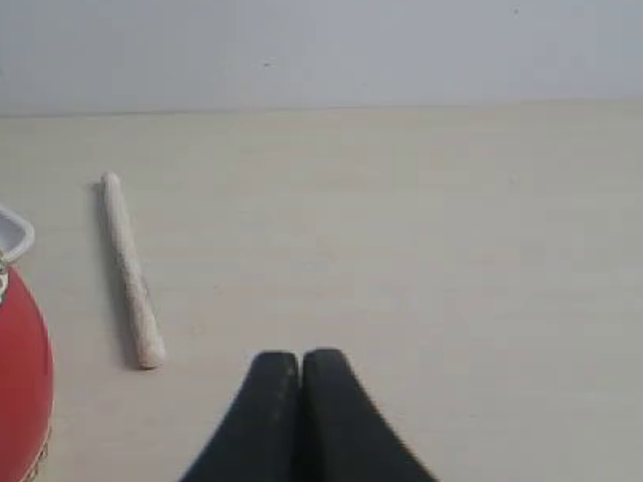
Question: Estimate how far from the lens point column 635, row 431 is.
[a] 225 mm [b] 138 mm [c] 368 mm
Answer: c

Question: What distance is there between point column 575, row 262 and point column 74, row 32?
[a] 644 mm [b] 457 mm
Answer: b

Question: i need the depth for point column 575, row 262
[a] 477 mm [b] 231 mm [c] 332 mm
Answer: a

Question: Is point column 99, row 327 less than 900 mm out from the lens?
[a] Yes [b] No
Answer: a

